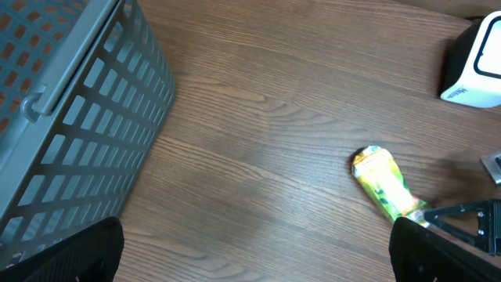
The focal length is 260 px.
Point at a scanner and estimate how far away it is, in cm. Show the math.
Pixel: (473, 66)
Endpoints: (469, 27), (469, 106)
Size in pixels = 106 - 27 = 79 px
Physical size ≈ 12.6 cm
Distance = focal length * physical size / size in pixels = 260 * 12.6 / 79 = 41.5 cm
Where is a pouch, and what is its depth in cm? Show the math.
Pixel: (384, 188)
Endpoints: (375, 202), (404, 181)
Size in pixels = sqrt((404 - 375)^2 + (202 - 181)^2) = 36 px
Physical size ≈ 5.4 cm
Distance = focal length * physical size / size in pixels = 260 * 5.4 / 36 = 39.0 cm
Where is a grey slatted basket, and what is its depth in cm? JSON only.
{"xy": [70, 102], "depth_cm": 19.7}
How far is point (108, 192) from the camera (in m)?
0.34
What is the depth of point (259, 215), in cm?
42.2
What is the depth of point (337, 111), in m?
0.45
